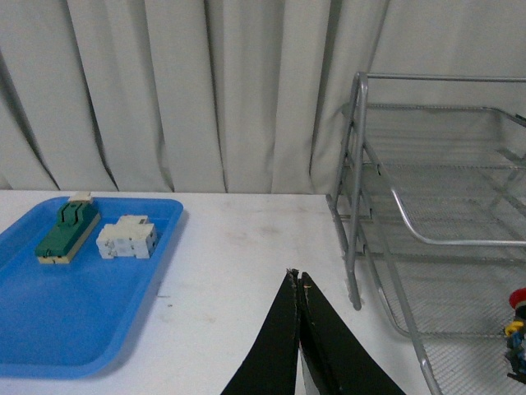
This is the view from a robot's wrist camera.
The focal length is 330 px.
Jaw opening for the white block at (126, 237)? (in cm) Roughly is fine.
roughly 9 centimeters
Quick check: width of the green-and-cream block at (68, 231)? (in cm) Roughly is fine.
roughly 6 centimeters
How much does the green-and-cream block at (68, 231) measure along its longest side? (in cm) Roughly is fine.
roughly 13 centimeters
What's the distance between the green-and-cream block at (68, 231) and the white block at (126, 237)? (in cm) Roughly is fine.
roughly 11 centimeters
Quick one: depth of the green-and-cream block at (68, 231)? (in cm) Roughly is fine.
roughly 52 centimeters
